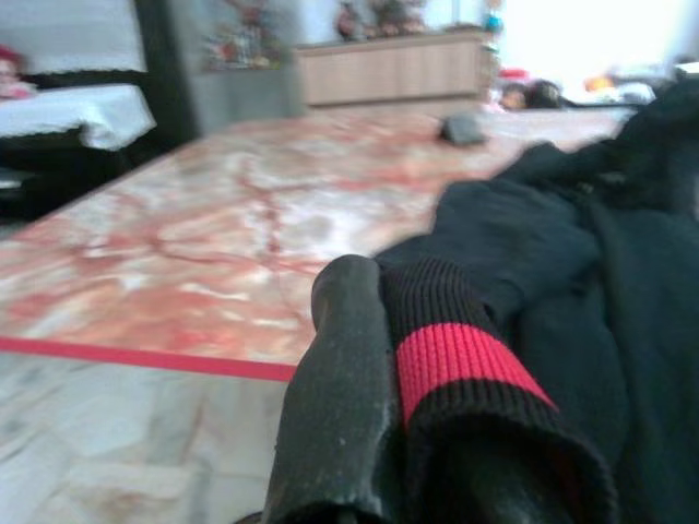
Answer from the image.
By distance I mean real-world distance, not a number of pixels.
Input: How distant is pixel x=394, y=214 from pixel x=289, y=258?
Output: 0.130 m
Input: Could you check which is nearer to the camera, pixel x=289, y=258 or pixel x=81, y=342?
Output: pixel x=81, y=342
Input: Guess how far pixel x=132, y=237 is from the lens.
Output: 0.471 m
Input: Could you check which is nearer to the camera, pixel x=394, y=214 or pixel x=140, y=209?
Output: pixel x=394, y=214
